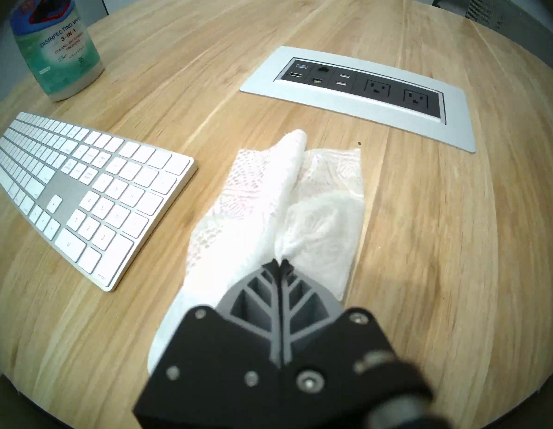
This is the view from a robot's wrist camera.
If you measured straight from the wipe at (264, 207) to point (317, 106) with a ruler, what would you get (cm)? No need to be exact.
Approximately 13 centimeters.
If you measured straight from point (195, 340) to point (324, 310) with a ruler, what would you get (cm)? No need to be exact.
Approximately 4 centimeters.
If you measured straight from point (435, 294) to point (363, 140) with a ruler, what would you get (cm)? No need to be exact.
Approximately 13 centimeters.
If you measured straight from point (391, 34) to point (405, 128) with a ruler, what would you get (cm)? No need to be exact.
Approximately 25 centimeters.
